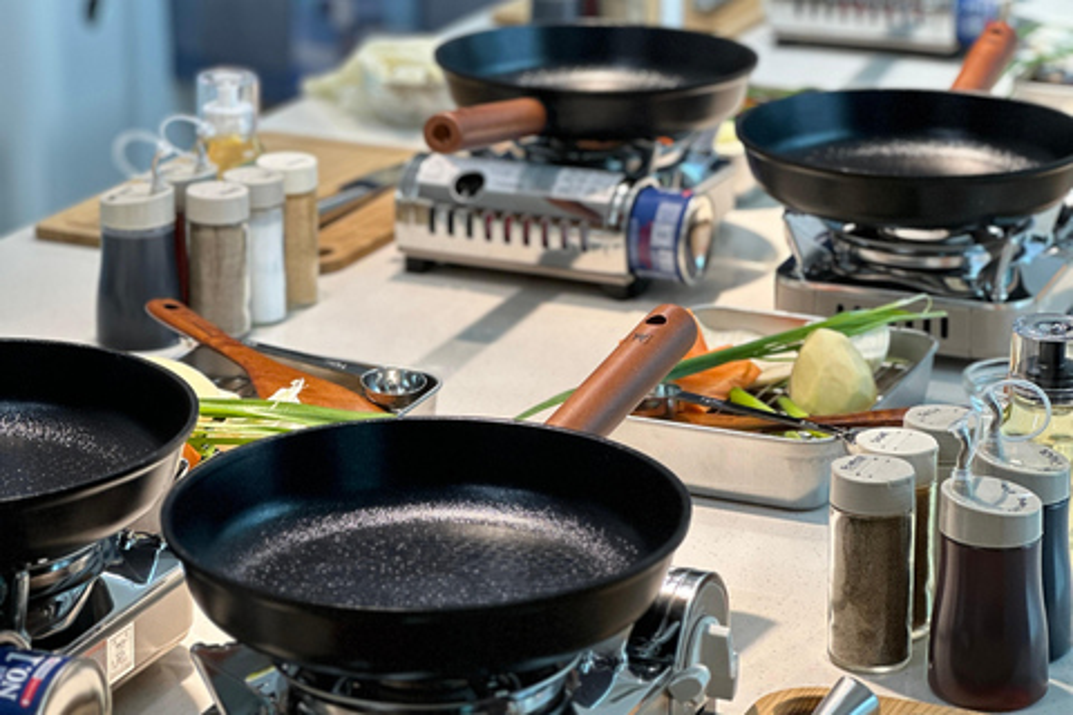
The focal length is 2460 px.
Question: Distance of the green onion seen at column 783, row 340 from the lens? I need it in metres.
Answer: ~1.65 meters

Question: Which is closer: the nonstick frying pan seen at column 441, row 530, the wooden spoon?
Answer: The nonstick frying pan

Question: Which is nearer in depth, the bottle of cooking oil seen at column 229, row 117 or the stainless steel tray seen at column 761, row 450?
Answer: The stainless steel tray

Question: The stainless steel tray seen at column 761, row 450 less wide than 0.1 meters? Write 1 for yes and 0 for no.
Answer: 0

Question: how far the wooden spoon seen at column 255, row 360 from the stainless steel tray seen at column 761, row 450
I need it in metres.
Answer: ~0.35 meters

